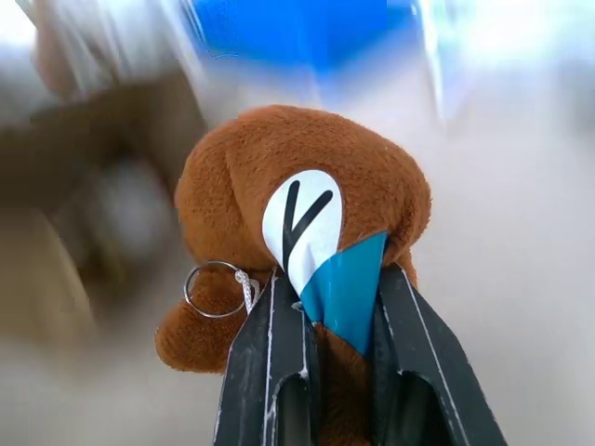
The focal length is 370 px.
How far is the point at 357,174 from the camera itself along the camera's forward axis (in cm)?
7.3

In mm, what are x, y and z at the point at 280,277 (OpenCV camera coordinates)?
(-3, 12, 80)

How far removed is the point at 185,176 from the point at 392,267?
0.058 m

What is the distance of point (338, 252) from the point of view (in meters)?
0.068

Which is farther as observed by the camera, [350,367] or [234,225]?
[234,225]

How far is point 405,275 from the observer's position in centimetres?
7.7

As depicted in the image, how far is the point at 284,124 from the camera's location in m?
0.085

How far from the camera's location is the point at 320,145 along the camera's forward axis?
79 millimetres

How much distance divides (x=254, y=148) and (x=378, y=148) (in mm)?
28

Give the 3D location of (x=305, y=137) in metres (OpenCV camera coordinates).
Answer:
(0.003, -0.019, 0.081)

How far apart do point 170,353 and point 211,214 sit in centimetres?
4.0

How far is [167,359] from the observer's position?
99 mm

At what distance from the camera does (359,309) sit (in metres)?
0.067

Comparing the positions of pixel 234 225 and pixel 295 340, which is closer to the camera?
pixel 295 340

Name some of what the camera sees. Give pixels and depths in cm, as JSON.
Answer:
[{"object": "brown plush toy", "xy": [307, 186], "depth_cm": 7.4}]

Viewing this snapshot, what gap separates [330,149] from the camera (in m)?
0.078

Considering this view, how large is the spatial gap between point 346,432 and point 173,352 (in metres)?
0.053
